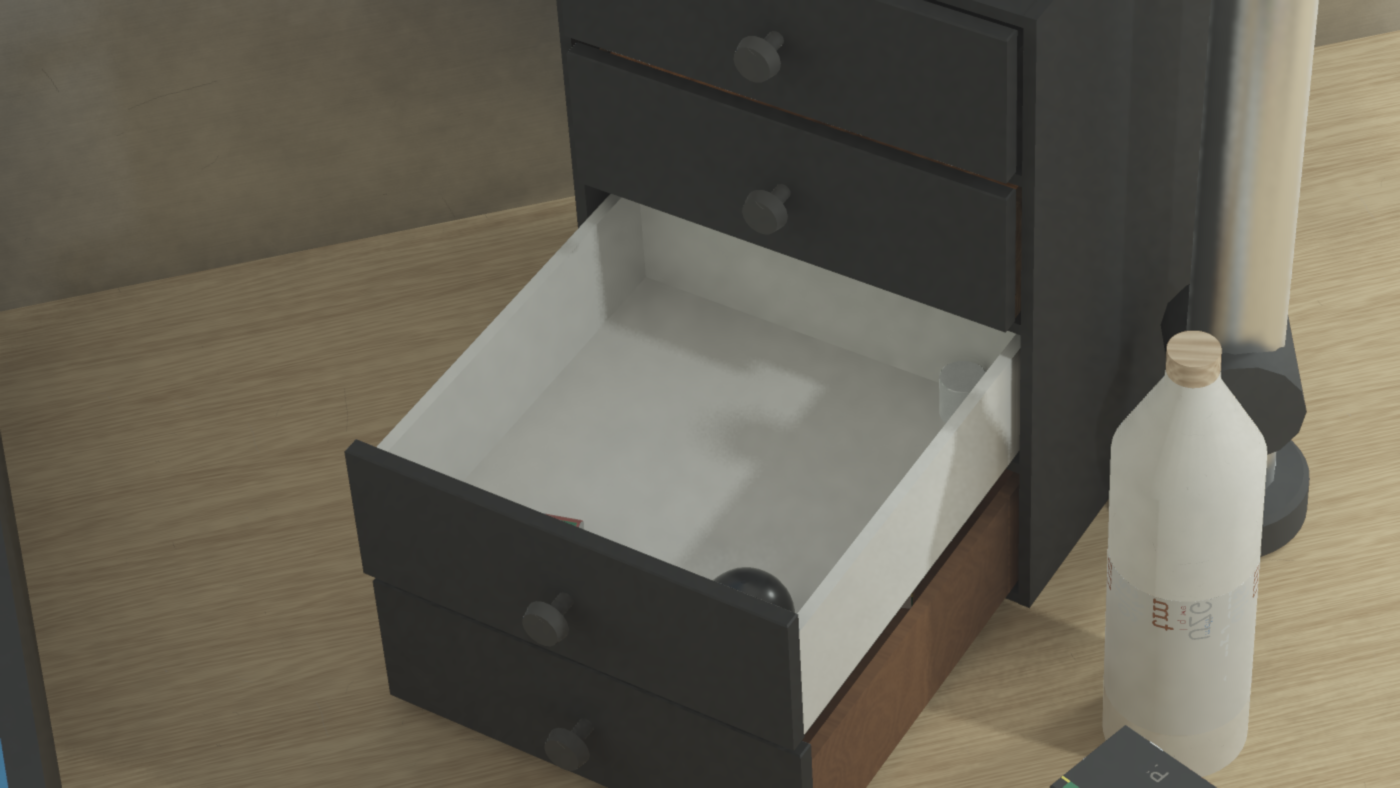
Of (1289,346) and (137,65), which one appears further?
(137,65)

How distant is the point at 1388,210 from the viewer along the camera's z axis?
266.8 centimetres

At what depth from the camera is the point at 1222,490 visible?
2.137 metres

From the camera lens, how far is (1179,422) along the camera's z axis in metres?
2.127

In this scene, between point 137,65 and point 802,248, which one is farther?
point 137,65

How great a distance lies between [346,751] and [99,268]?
483 millimetres

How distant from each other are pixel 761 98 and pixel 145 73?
52.8 centimetres

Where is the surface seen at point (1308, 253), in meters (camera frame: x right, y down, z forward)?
(0.420, -0.097, 2.639)

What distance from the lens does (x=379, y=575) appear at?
7.468ft

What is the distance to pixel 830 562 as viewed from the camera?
2269mm

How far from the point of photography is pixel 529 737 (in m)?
2.312

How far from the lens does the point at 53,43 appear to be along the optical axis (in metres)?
2.526

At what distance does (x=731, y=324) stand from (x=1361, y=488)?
0.423m

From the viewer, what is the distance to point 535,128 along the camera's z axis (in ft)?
8.774

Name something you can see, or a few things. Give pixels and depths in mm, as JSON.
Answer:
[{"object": "bottle", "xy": [1184, 562], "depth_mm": 2169}]

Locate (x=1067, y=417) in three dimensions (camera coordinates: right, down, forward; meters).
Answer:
(0.226, 0.014, 2.350)

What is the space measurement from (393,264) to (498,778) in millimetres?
490

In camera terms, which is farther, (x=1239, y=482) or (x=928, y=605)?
(x=928, y=605)
